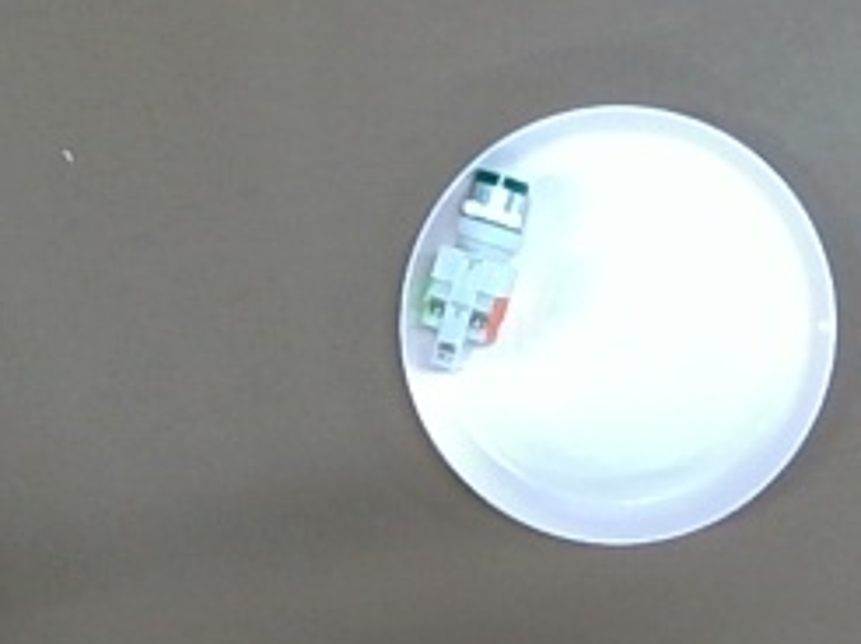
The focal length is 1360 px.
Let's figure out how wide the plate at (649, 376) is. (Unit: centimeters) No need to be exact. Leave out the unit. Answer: 18
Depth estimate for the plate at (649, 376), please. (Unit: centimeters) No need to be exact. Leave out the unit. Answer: 59
